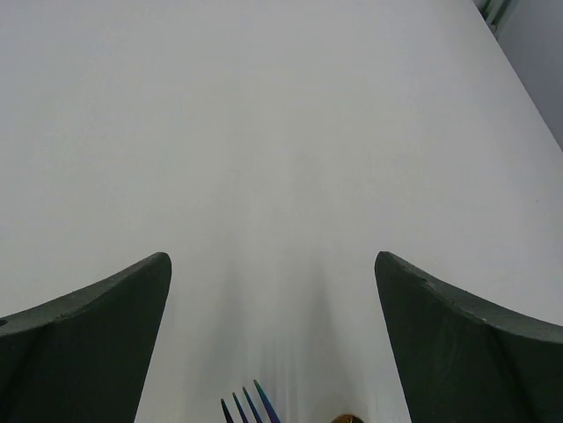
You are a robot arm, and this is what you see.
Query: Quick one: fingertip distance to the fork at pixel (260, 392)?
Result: around 92 mm
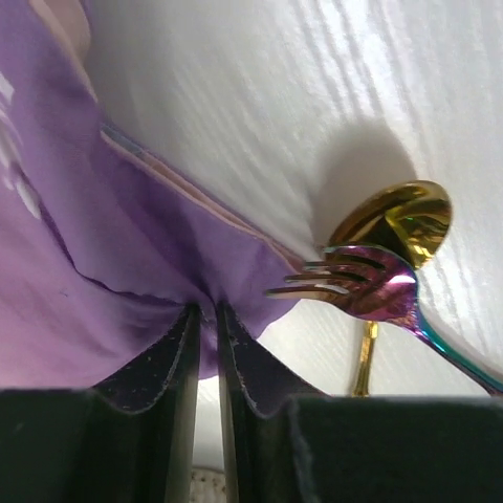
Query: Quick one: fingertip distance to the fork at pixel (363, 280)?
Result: around 55 mm
